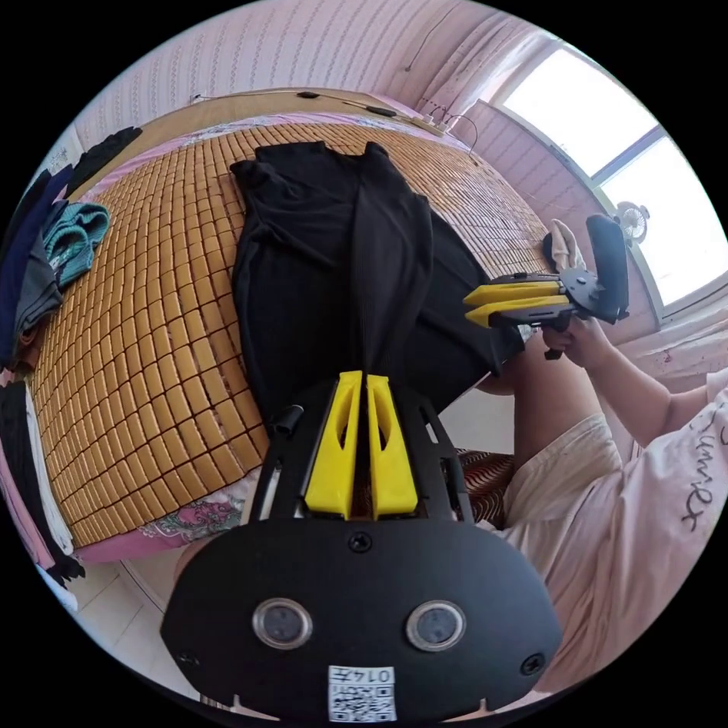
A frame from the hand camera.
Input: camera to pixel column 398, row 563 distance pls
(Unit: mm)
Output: 38 millimeters
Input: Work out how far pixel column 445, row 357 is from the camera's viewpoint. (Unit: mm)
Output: 268 millimeters
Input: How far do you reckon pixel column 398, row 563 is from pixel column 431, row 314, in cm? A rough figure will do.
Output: 27 centimeters
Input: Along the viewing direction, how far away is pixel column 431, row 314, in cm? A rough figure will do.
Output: 27 centimeters
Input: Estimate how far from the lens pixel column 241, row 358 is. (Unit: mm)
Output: 201 millimeters
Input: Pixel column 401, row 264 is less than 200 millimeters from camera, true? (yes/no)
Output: No
